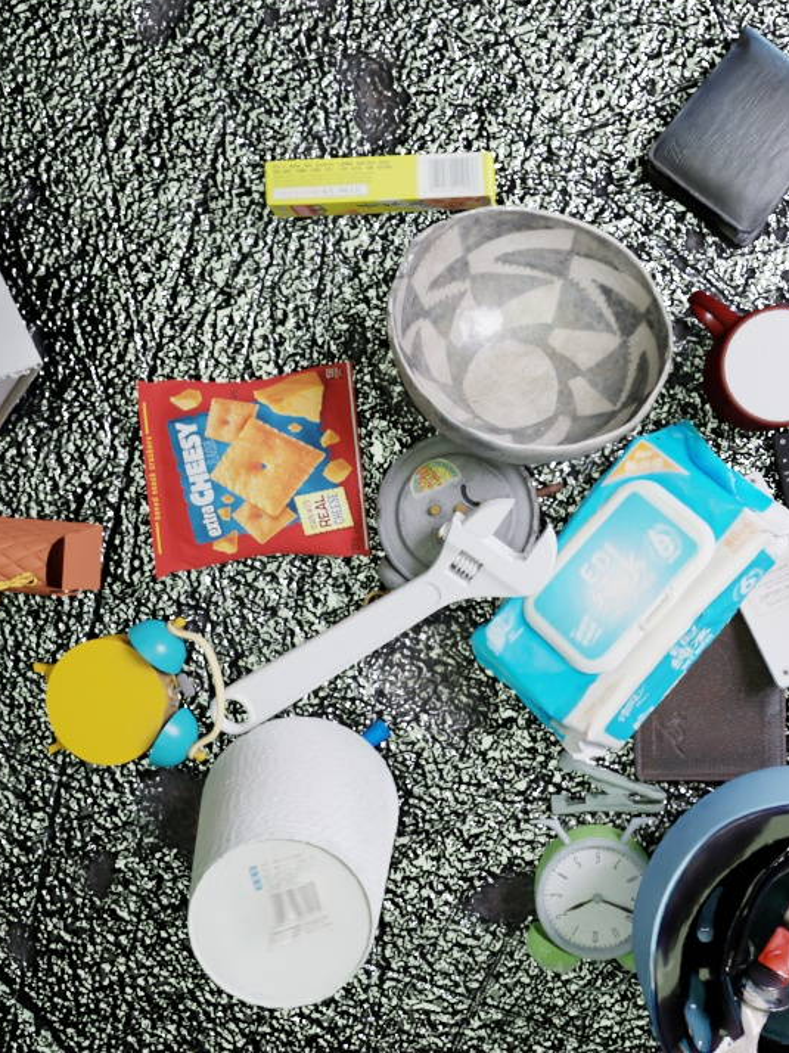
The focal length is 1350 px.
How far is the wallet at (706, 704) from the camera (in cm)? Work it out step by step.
Edges: (734, 614), (733, 777)
Real size ≈ 10.7 cm
Apparent size = √((734 − 733)² + (777 − 614)²) = 163 px
Depth = focal length × real size / apparent size = 1350 × 10.7 / 163 = 88.6 cm
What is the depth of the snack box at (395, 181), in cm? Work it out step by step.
Edges: (265, 189), (495, 179)
Real size ≈ 15.0 cm
Apparent size = √((495 − 265)² + (189 − 179)²) = 230 px
Depth = focal length × real size / apparent size = 1350 × 15.0 / 230 = 88.0 cm
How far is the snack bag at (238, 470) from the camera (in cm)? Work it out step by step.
Edges: (145, 480), (361, 458)
Real size ≈ 14.3 cm
Apparent size = √((361 − 145)² + (480 − 458)²) = 217 px
Depth = focal length × real size / apparent size = 1350 × 14.3 / 217 = 89.0 cm
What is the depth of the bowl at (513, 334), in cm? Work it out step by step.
Edges: (388, 334), (672, 334)
Real size ≈ 17.9 cm
Apparent size = 672 − 388 = 284 px
Depth = focal length × real size / apparent size = 1350 × 17.9 / 284 = 85.1 cm
